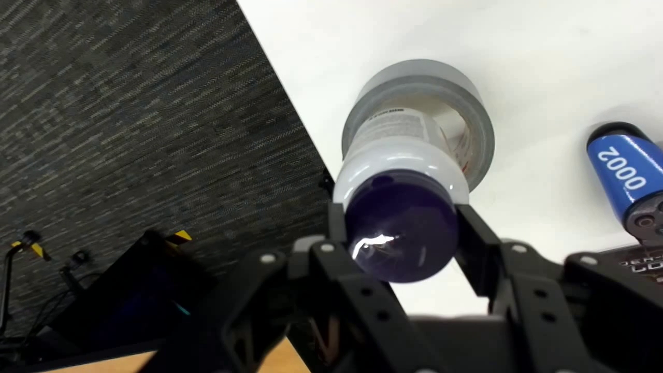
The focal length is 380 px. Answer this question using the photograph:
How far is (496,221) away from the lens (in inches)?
13.03

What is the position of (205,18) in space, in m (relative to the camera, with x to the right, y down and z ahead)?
(-0.360, -0.478, 1.082)

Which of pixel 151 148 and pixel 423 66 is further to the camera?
pixel 151 148

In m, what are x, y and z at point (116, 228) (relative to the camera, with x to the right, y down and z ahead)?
(-0.894, 0.175, 1.576)

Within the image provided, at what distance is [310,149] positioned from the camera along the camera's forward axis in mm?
1215

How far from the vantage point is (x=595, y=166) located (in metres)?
0.266

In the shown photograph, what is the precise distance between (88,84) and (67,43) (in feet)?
0.439

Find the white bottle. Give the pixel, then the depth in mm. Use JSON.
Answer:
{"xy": [401, 156], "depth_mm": 170}

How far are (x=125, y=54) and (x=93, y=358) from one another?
90.5cm

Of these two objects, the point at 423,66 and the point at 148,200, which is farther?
the point at 148,200

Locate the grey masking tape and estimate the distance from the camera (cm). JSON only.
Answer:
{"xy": [486, 138], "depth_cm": 24.9}

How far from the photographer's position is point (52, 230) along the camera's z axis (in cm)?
167.5

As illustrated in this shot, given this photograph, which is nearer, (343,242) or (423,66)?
(343,242)

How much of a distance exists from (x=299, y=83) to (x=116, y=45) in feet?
3.755

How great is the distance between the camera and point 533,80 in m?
0.271

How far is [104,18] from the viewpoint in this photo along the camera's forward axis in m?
1.151

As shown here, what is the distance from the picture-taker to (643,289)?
0.104 metres

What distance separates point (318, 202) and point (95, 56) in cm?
85.8

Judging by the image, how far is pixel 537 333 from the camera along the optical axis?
8.0 centimetres
